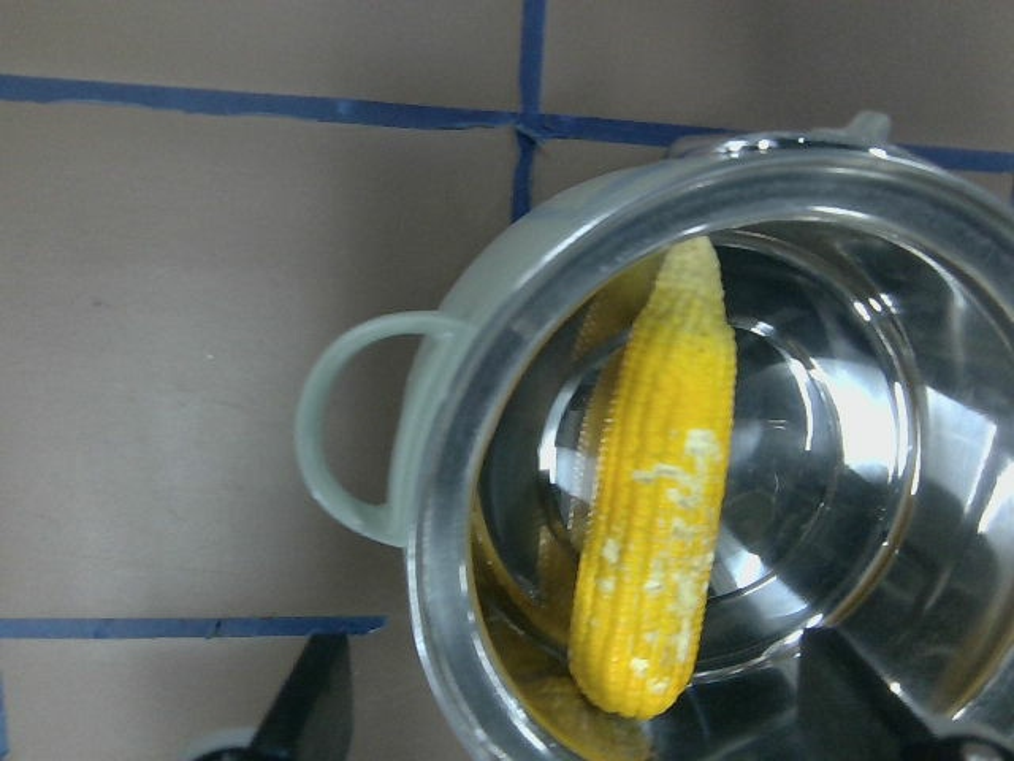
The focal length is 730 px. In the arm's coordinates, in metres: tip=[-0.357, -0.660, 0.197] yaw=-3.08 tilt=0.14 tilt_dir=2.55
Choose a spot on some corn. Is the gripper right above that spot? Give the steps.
Corn: at (663, 451)
Going straight down, the gripper lands at: (500, 449)
Offset right in the picture ≈ 0.057 m
Offset up in the picture ≈ 0.011 m
Picture right, in the arm's axes = (cos(yaw), sin(yaw)) = (cos(-3.08), sin(-3.08)) = (-0.998, -0.062)
Picture up, in the arm's axes = (-sin(yaw), cos(yaw)) = (0.062, -0.998)
Move = offset right × picture right + offset up × picture up = 0.057 × (-0.998, -0.062) + 0.011 × (0.062, -0.998) = (-0.056, -0.015) m
Goal = tip + move = (-0.357, -0.660) + (-0.056, -0.015) = (-0.413, -0.675) m
Distance to move = √((-0.056)² + (-0.015)²) = 0.058 m
Lined up (within 0.02 m)? 0.058 ≥ 0.02, so no
